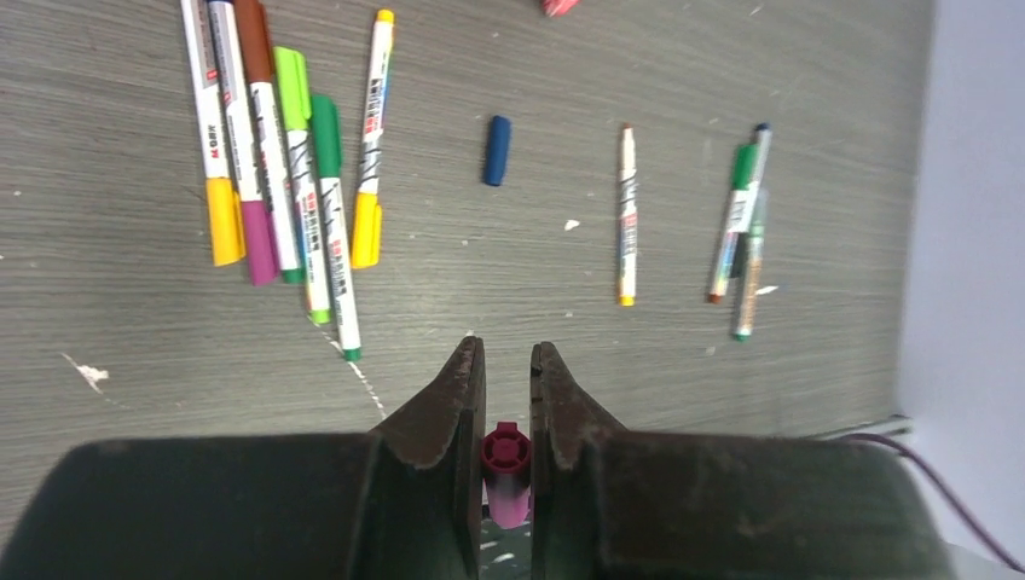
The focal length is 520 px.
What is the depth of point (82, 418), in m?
0.234
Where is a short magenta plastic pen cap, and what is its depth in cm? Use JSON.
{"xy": [505, 457], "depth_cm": 11.0}
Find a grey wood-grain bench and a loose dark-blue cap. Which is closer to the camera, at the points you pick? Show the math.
Grey wood-grain bench: pixel (786, 73), depth ~ 47.2 cm
Loose dark-blue cap: pixel (496, 150), depth ~ 32.1 cm
Depths: 32.1 < 47.2
Closer: loose dark-blue cap
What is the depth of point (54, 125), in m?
0.221
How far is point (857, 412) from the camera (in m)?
0.586
